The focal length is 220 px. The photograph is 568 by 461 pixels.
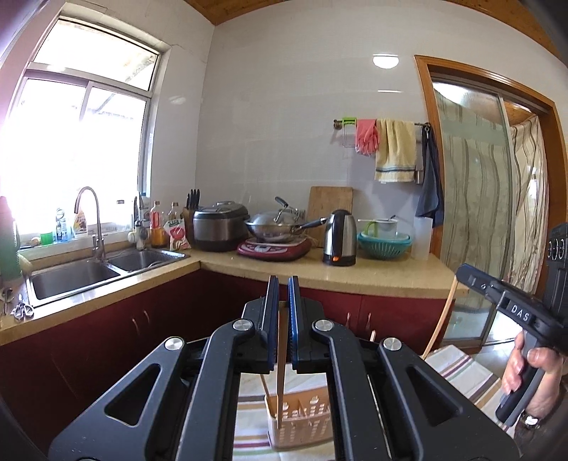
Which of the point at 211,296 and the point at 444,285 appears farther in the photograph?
the point at 211,296

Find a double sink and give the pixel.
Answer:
[88,273]

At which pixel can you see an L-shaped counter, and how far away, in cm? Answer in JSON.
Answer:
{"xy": [355, 273], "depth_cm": 81.2}

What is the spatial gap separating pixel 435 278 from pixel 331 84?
1.26 meters

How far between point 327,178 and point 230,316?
3.063 ft

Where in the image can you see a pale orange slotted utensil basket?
[302, 422]

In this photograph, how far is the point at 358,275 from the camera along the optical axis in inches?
30.85

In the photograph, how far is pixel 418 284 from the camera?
0.65 metres

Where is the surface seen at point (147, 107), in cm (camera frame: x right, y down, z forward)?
(-99.8, -88.6, 118.7)

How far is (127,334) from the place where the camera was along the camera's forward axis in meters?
0.56

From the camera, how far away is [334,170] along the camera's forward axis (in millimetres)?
1249

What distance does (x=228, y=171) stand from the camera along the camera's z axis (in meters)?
1.52

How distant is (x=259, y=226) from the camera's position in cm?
103.4

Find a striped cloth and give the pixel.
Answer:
[461,372]

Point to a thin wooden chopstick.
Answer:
[282, 369]

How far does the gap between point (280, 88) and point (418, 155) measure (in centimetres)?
100.9

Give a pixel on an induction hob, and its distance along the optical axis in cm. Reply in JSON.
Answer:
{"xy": [274, 250], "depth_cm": 96.3}

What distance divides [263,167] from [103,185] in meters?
1.07

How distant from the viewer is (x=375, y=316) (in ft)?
2.31

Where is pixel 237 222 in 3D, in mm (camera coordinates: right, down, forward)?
(-243, -36, 1132)

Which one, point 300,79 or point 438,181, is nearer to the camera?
point 438,181

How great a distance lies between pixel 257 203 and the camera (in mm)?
1460

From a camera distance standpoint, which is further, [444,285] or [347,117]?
[347,117]
